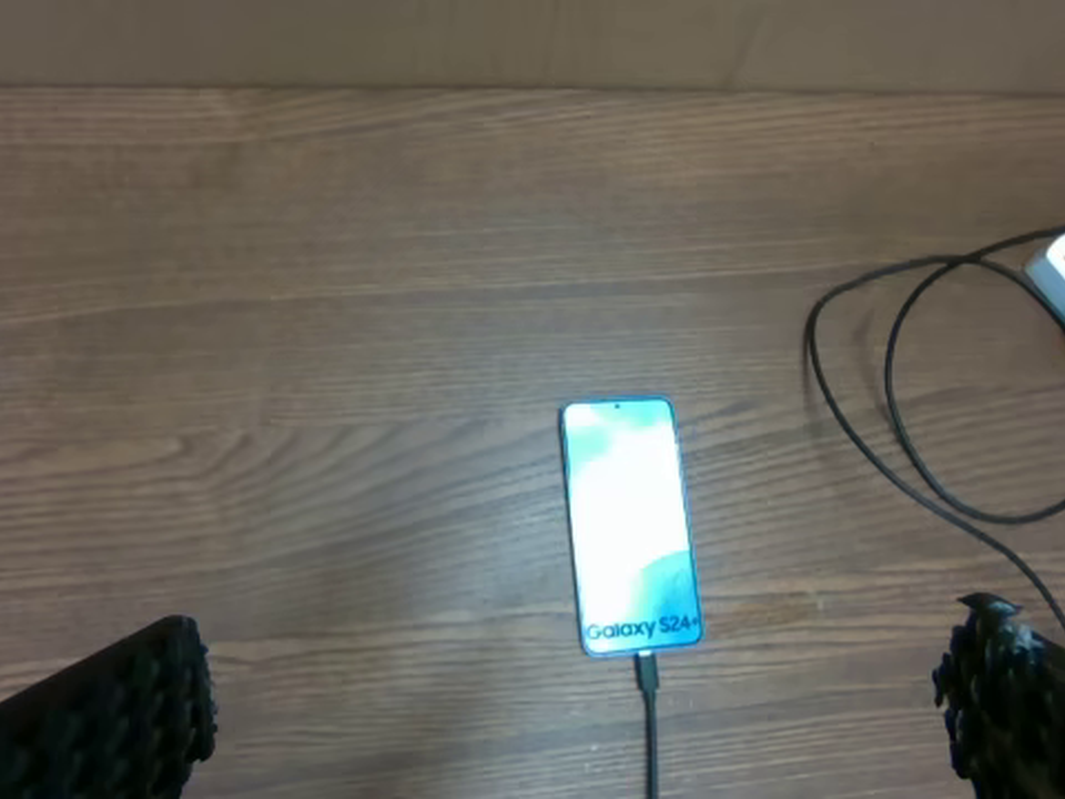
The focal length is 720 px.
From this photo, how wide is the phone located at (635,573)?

7.4 centimeters.

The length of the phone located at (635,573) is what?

15.5 centimeters.

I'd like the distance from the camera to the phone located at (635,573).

44.7 centimeters.

